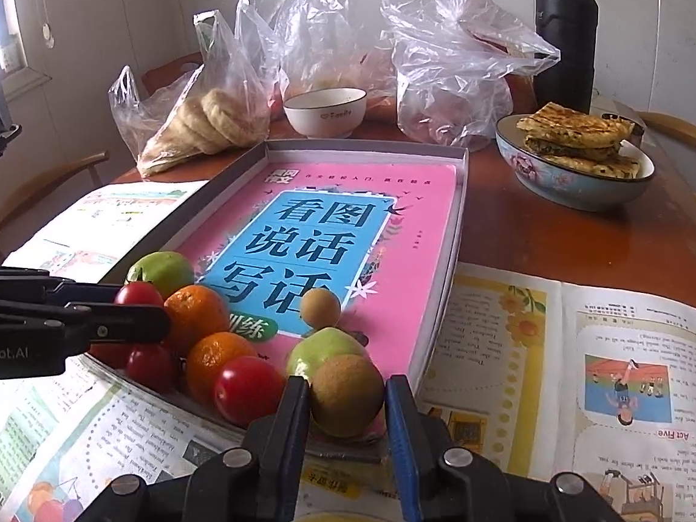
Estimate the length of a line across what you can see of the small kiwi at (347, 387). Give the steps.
Actual span ≈ 2.7 cm
Edge pixels: (347, 354), (347, 437)
Span in pixels = 437 − 354 = 83 px
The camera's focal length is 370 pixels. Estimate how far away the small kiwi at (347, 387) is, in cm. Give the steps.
Depth = focal length × actual span / span in pixels = 370 × 2.7 / 83 = 12.0 cm
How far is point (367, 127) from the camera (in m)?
0.499
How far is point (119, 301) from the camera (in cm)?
16.7
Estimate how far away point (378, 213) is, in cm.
30.5
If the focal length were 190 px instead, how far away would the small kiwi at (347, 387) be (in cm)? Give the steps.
Depth = focal length × actual span / span in pixels = 190 × 2.7 / 83 = 6.2 cm
